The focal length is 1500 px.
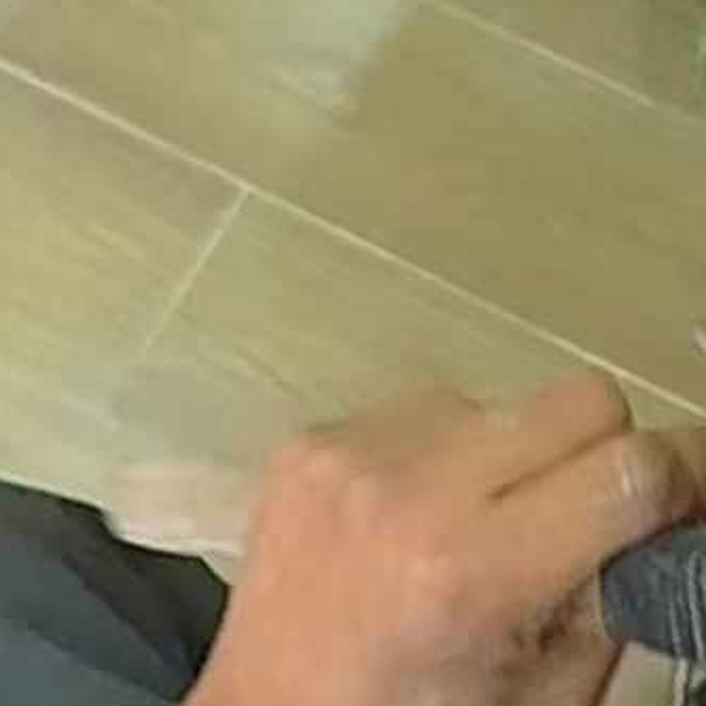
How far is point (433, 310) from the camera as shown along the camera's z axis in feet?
3.540

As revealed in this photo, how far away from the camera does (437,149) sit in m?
1.133

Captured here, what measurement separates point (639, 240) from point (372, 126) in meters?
0.215

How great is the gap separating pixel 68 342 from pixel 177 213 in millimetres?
122

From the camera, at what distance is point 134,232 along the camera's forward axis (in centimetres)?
112.0

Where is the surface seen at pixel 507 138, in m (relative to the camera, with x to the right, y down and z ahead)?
(0.115, -0.157, 1.127)

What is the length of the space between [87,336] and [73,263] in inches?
2.19

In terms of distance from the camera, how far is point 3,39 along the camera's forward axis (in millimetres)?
1181

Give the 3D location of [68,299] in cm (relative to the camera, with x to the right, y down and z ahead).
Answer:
(-20.0, -3.6, 110.7)

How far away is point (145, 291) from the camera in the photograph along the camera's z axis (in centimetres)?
110.3

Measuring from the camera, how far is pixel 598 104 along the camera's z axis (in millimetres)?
1123

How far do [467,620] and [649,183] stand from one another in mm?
845

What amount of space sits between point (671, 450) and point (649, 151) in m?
0.838

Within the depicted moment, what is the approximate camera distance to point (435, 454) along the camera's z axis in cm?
33.1

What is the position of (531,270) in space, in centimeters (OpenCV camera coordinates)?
(13.2, -6.1, 111.9)

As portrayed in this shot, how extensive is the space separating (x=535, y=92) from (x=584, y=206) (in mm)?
92

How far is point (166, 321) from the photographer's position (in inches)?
43.13

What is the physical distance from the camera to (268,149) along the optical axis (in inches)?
45.15
